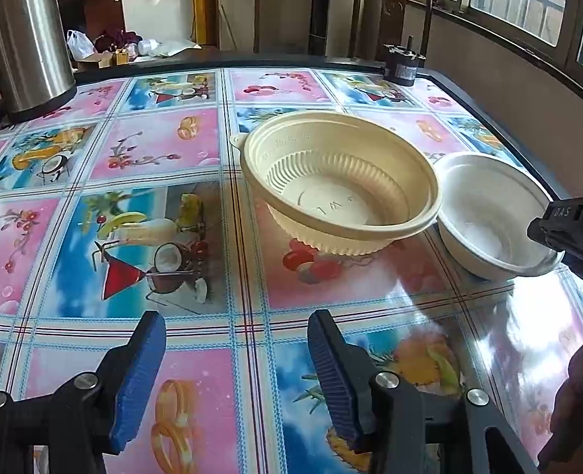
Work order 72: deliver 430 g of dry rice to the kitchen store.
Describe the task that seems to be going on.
A robot seems to be handling cream bowls on a patterned table.
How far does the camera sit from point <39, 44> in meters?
Point <39, 44> lies at roughly 0.292 metres from the camera.
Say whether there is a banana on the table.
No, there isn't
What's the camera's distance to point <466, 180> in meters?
From where the picture was taken, point <466, 180> is about 0.258 metres away.
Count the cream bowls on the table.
Two bowls
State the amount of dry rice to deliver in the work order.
430 g
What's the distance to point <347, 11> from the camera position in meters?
Point <347, 11> has a depth from the camera of 1.543 metres.
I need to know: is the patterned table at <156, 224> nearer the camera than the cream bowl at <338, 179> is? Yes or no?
yes
